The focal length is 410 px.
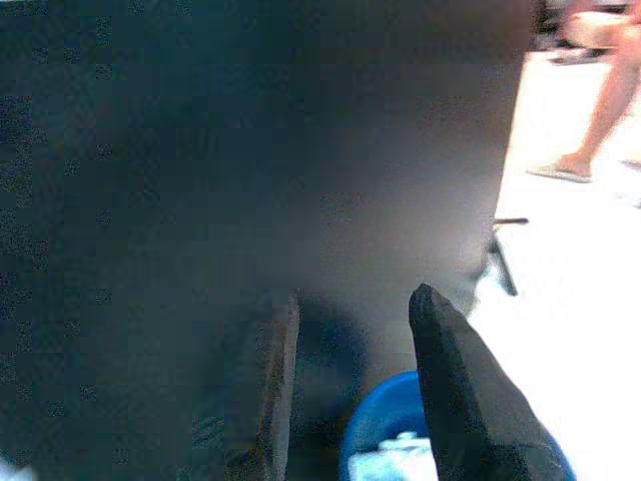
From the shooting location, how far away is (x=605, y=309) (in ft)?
3.171

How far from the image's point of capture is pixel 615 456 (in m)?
0.743

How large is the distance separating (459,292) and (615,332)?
401mm

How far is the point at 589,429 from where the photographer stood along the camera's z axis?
2.556 ft

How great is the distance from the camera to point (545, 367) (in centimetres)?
87.3

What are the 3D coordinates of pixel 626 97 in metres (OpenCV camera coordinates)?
(0.895, -0.424, 1.209)

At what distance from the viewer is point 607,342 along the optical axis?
90.5cm

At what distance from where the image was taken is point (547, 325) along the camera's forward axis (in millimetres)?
945

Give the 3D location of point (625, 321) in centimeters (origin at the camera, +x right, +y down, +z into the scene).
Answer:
(69.3, 18.6, 93.9)

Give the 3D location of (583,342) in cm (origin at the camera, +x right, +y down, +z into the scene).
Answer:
(57.7, 22.7, 90.9)

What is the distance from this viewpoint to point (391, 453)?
1.793 feet

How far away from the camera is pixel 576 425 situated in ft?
2.576

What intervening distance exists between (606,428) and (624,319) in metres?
0.289

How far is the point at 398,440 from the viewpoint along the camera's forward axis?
0.635 metres
